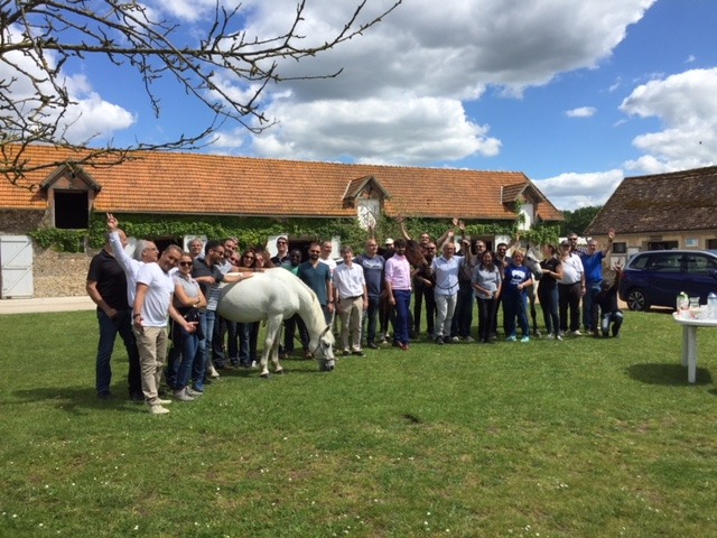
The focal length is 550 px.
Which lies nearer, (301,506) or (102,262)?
(301,506)

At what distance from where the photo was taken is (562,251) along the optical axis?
1011 cm

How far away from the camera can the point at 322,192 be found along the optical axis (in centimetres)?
2467

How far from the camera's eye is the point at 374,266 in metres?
9.25

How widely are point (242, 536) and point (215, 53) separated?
273 cm

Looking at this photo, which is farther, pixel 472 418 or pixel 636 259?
pixel 636 259

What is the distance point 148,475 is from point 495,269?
7.08 meters

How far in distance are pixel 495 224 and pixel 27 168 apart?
25526mm

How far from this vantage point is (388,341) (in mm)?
10000

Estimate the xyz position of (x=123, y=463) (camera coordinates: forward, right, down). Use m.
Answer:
(4.41, -1.88, 1.55)

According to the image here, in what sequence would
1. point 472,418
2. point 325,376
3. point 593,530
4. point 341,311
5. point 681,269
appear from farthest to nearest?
point 681,269 > point 341,311 > point 325,376 > point 472,418 > point 593,530

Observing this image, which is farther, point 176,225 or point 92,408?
point 176,225

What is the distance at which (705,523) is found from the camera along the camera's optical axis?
3.43m

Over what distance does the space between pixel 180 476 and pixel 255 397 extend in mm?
2169

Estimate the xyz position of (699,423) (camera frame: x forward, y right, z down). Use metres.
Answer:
(5.34, 3.30, 1.49)

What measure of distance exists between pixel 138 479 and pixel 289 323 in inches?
191

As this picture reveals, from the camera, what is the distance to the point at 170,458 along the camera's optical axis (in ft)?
14.7

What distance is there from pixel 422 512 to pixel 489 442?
4.74 feet

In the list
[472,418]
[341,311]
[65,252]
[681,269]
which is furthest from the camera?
[65,252]

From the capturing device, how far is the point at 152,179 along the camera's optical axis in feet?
72.7

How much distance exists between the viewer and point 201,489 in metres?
3.95

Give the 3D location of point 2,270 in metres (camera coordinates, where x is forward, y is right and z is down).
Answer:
(19.30, -12.45, 0.06)

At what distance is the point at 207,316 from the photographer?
7.06 m
